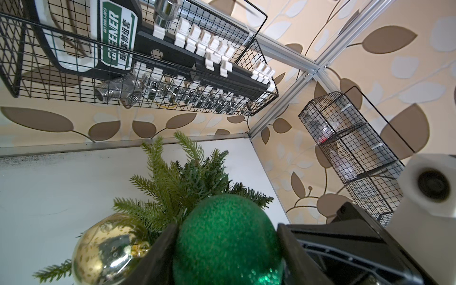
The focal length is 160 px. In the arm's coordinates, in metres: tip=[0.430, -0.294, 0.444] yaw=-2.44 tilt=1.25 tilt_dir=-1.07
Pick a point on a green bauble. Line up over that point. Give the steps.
Green bauble: at (227, 236)
Where the gripper would land: (227, 232)
Offset right in the picture ≈ -0.014 m
Offset up in the picture ≈ -0.008 m
Picture right, in the arm's axes = (cos(yaw), sin(yaw)) = (cos(-2.44), sin(-2.44)) = (-0.764, -0.645)
Picture up, in the arm's axes = (-sin(yaw), cos(yaw)) = (0.645, -0.764)
Move = offset right · picture right + offset up · picture up = -0.014 · (-0.764, -0.645) + (-0.008) · (0.645, -0.764) = (0.006, 0.015) m
New position = tip + move = (0.430, -0.294) + (0.006, 0.015) = (0.436, -0.279) m
Distance to move = √(0.006² + 0.015²) = 0.016 m
Already lined up (within 0.02 m)? 0.016 < 0.02, so yes
